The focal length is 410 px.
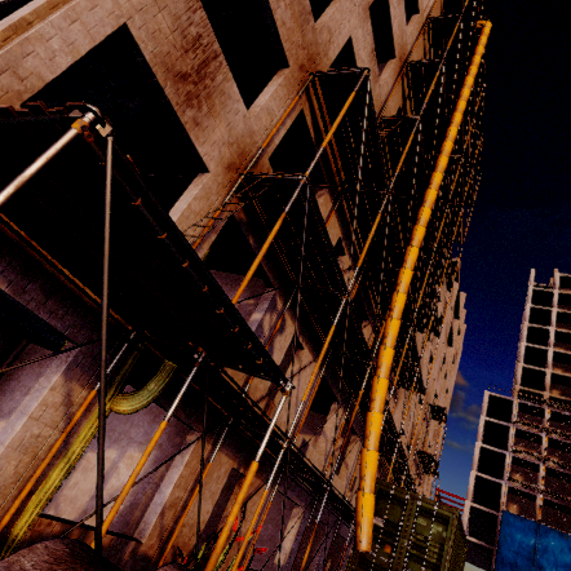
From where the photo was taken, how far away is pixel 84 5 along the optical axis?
5.47m

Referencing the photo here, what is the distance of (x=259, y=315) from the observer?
427 inches

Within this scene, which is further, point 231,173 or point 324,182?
point 324,182

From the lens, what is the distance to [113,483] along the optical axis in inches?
386

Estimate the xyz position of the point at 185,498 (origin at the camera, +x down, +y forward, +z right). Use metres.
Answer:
(4.58, 9.31, -2.17)

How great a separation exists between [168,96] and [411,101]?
15.0 m

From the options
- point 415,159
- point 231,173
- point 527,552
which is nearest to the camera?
point 231,173

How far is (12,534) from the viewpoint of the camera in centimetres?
602

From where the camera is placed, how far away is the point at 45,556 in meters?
2.34

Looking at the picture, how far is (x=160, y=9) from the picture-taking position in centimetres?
651

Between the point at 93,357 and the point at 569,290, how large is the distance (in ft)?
298

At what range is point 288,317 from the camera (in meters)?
12.1

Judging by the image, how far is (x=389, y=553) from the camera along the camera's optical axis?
1183 cm

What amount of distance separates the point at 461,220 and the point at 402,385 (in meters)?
11.7

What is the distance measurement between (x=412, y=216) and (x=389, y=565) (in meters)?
13.4

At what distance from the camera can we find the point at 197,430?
9264 mm

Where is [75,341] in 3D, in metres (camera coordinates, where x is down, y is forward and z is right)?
(0.82, 6.31, -3.15)

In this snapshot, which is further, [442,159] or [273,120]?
[442,159]

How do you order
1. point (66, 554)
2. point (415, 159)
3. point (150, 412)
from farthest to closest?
1. point (415, 159)
2. point (150, 412)
3. point (66, 554)

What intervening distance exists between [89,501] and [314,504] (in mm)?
8793

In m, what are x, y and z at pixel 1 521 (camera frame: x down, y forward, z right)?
(3.05, 5.63, -3.70)

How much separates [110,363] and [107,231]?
192 inches

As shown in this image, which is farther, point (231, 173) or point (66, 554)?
point (231, 173)
